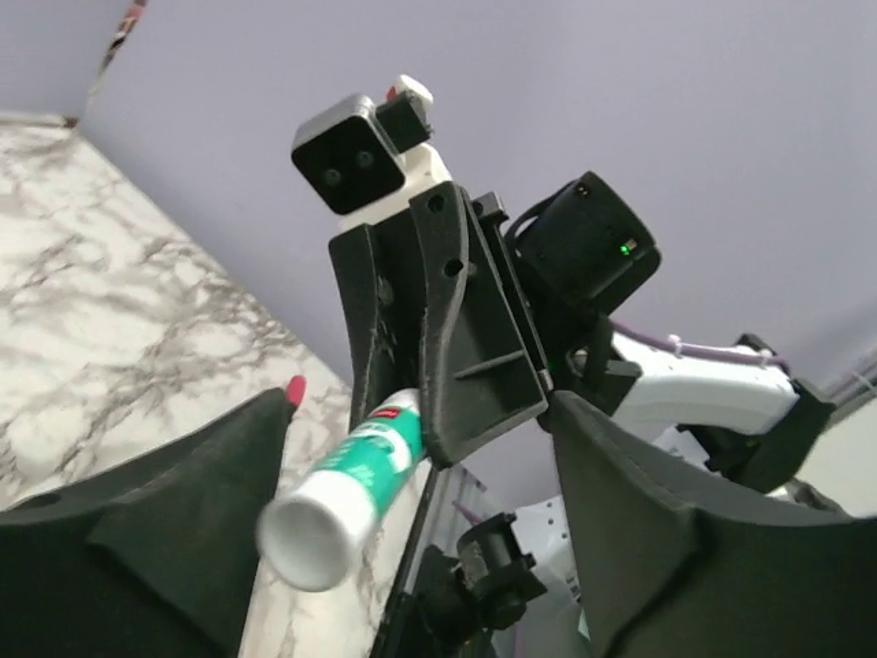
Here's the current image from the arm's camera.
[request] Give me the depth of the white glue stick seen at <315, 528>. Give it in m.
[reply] 0.097 metres
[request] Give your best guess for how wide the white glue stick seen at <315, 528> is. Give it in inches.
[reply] 0.7 inches
